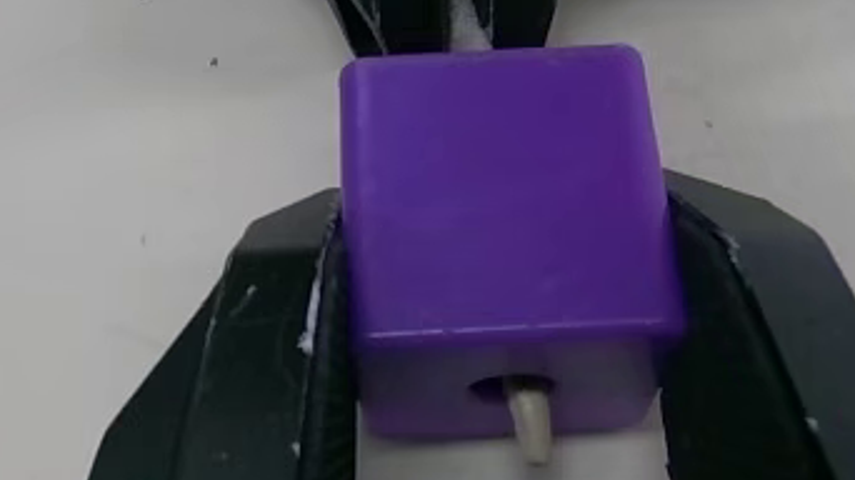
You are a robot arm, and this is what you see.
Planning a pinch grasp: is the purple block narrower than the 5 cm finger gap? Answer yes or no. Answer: yes
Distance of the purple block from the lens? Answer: The image puts the purple block at a depth of 8.1 cm.
